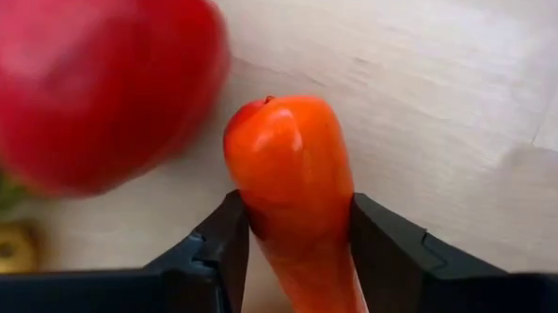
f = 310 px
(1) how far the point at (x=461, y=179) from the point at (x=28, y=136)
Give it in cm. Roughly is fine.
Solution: 18 cm
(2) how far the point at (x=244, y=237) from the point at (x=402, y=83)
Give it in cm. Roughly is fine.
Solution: 11 cm
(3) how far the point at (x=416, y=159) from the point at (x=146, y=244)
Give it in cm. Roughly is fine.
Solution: 15 cm
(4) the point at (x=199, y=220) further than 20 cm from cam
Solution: No
